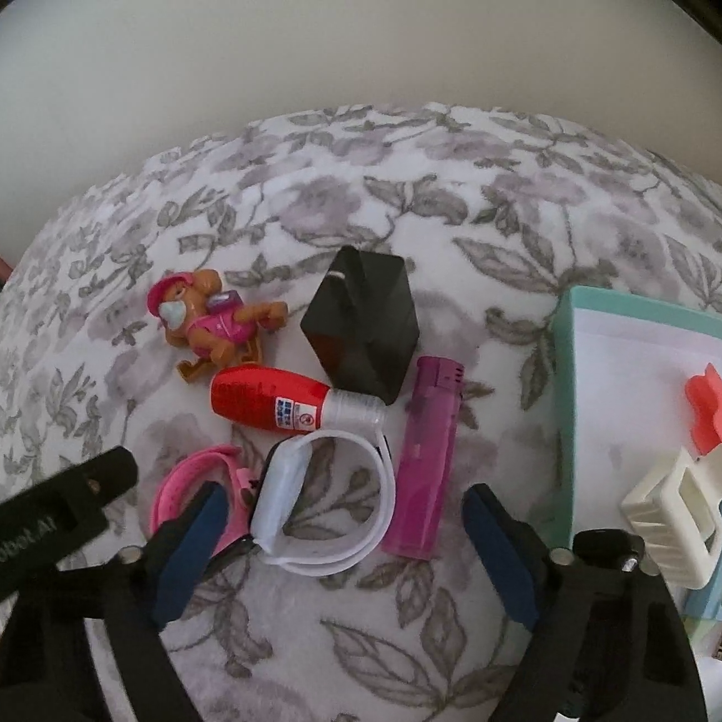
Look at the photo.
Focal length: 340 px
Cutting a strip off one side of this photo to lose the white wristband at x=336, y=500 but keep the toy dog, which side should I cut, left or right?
right
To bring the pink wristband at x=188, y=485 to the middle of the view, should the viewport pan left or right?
left
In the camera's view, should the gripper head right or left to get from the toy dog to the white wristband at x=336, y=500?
right
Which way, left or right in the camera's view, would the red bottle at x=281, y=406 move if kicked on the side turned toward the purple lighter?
left
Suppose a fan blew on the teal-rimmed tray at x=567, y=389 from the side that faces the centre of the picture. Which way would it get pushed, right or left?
right
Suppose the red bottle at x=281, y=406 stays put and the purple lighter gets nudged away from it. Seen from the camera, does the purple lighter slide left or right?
right
